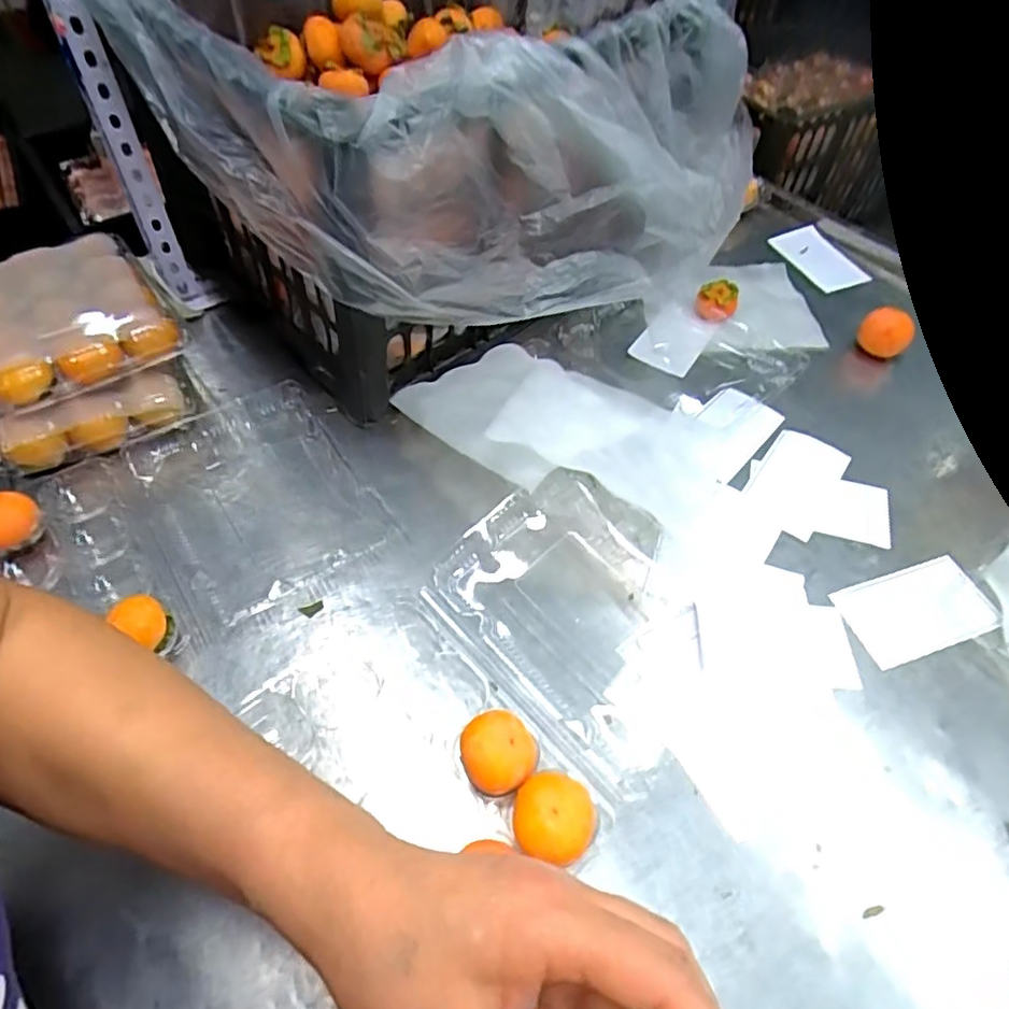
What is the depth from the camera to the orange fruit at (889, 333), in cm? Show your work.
Edges: (856, 333), (915, 333)
Real size across the line of sight ≈ 6.4 cm
Size in pixels = 915 - 856 = 59 px
Focal length ≈ 640 px
Distance from the camera = focal length * real size / size in pixels = 640 * 6.4 / 59 = 69.4 cm
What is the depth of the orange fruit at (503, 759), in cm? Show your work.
Edges: (498, 708), (497, 798)
Real size across the line of sight ≈ 5.9 cm
Size in pixels = sqrt((498 - 497)^2 + (798 - 708)^2) = 90 px
Distance from the camera = focal length * real size / size in pixels = 640 * 5.9 / 90 = 42.0 cm
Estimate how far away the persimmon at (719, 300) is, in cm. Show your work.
Edges: (695, 300), (738, 300)
Real size across the line of sight ≈ 5.0 cm
Size in pixels = 738 - 695 = 43 px
Distance from the camera = focal length * real size / size in pixels = 640 * 5.0 / 43 = 74.4 cm
